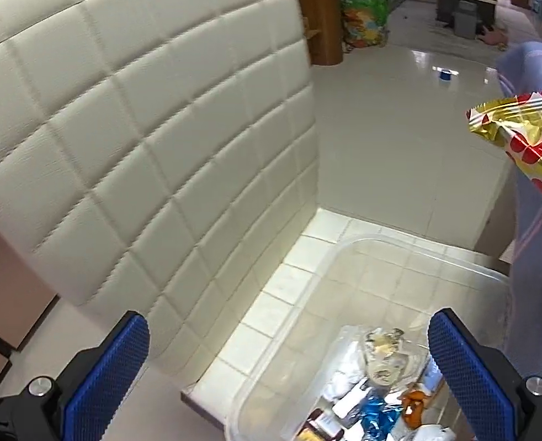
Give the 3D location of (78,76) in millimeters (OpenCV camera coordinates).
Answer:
(-137, -101, 197)

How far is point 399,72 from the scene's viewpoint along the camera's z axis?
1.975m

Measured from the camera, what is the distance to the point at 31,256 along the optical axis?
195 mm

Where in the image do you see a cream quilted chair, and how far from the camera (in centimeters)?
(113,116), 23.1 centimeters

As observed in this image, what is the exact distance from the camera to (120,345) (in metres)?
0.088

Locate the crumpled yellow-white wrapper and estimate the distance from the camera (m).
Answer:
[386,357], 0.382 m

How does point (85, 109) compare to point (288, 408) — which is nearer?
point (85, 109)

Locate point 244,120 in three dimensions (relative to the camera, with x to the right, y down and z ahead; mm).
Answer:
(-30, -109, 360)

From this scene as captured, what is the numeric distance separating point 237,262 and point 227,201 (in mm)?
94

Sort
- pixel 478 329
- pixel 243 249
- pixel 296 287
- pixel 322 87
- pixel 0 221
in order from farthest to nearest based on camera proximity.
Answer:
pixel 322 87, pixel 296 287, pixel 243 249, pixel 478 329, pixel 0 221

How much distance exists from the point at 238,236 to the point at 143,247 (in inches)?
6.06

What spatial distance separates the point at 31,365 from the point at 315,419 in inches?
46.72

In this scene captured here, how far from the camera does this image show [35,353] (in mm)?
996

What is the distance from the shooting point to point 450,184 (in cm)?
125.6

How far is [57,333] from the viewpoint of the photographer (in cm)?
104.7

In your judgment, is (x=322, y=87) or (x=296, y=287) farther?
(x=322, y=87)

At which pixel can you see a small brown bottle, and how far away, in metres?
(320,437), 0.325 metres

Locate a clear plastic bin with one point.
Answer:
(472,266)

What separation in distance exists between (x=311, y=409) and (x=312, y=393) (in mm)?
22

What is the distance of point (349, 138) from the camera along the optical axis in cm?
154.3

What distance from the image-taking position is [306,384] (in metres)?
0.375
